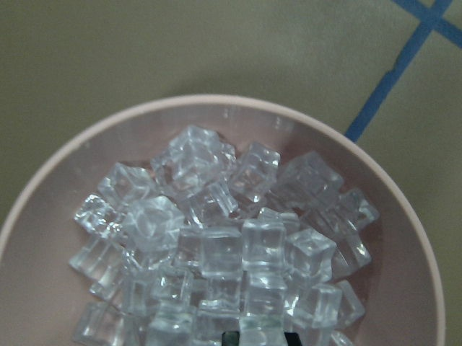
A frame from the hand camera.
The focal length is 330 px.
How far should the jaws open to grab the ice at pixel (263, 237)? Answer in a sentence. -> The span of the ice at pixel (263, 237) from edge to edge is 2.1 cm.
